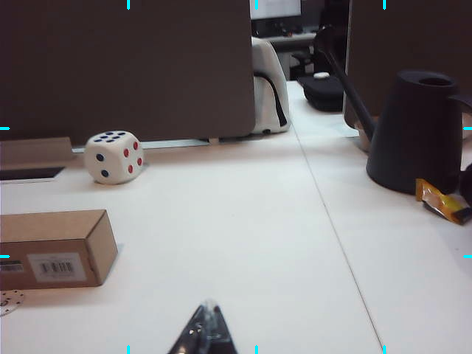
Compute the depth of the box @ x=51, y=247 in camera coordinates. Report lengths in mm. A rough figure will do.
376 mm
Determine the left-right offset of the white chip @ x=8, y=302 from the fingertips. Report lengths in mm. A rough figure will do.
260 mm to the left
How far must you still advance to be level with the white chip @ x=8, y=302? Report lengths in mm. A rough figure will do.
184 mm
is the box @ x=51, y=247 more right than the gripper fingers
No
